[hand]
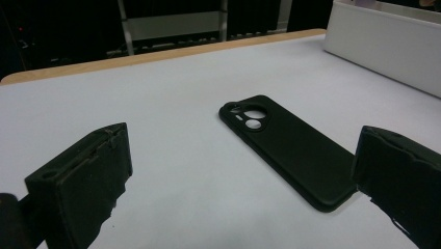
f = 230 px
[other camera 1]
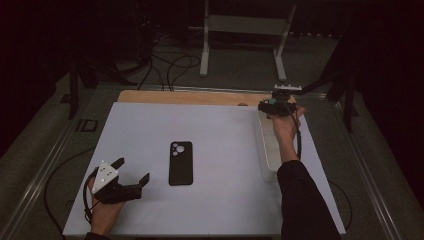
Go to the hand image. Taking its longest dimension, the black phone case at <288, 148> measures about 16.3 centimetres.
